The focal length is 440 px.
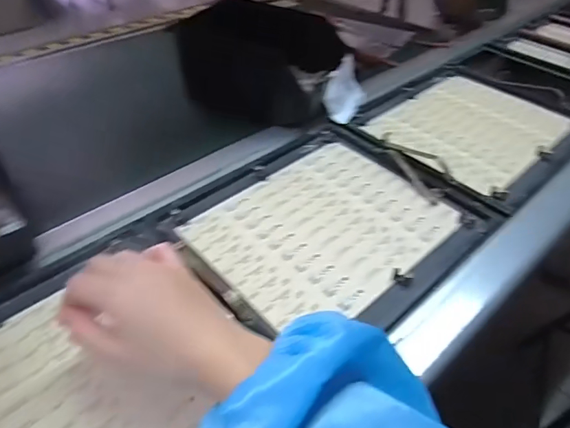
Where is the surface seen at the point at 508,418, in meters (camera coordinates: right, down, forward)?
(0.490, 0.445, 0.964)

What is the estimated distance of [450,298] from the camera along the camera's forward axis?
413 mm

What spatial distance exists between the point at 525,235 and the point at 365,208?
0.562ft

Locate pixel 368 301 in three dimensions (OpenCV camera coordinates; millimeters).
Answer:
(81, 82, 419)

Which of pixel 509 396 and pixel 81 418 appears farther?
pixel 509 396

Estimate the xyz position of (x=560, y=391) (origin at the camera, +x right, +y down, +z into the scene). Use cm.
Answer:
(70.4, 45.3, 112.3)

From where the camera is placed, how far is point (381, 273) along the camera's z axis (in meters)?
0.443

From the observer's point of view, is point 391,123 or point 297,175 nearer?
point 297,175

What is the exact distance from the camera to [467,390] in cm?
101.0

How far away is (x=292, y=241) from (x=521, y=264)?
0.230 metres

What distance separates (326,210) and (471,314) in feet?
0.626

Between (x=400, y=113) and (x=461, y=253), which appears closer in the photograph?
(x=461, y=253)

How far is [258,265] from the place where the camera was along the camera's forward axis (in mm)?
453

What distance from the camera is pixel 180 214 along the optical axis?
0.499 meters

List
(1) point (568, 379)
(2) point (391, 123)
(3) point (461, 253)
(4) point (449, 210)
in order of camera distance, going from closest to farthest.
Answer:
(3) point (461, 253) → (4) point (449, 210) → (2) point (391, 123) → (1) point (568, 379)

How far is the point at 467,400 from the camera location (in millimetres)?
1006

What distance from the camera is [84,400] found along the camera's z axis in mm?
352

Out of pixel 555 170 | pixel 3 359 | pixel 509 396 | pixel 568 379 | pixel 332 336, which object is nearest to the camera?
pixel 332 336

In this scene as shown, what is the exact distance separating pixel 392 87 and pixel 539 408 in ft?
2.546

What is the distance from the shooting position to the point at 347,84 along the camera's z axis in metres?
0.632

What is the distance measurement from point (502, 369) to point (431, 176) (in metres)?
0.689

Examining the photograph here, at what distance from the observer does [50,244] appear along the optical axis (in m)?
0.460

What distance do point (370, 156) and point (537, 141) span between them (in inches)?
9.13
